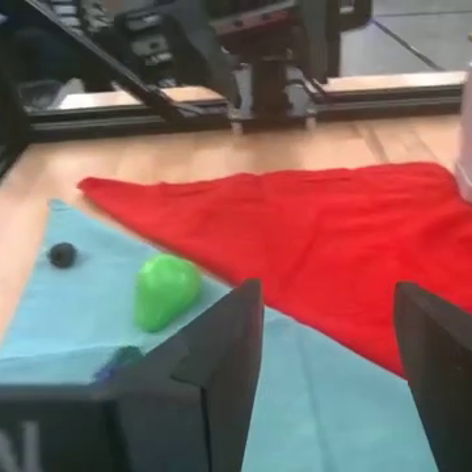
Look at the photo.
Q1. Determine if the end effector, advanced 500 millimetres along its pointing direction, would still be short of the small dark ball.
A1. no

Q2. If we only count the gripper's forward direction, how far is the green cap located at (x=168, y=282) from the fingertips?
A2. approx. 197 millimetres

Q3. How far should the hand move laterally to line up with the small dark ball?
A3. 222 millimetres to the left

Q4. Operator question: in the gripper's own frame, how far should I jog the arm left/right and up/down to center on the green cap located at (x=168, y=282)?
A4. 106 millimetres to the left, then 94 millimetres down

